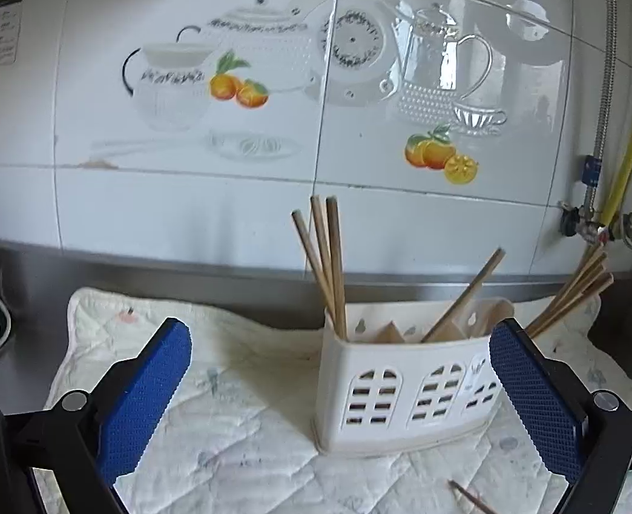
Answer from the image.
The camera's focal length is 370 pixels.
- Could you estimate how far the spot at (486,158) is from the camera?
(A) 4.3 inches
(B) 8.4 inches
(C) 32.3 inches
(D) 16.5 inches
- (D)
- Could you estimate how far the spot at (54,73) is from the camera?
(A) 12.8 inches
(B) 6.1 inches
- (A)
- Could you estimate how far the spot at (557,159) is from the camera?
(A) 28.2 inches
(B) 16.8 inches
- (B)
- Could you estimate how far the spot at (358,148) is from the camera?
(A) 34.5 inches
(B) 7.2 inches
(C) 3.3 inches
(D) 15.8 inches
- (D)
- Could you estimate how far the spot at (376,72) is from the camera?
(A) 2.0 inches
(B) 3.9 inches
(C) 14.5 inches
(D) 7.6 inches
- (C)
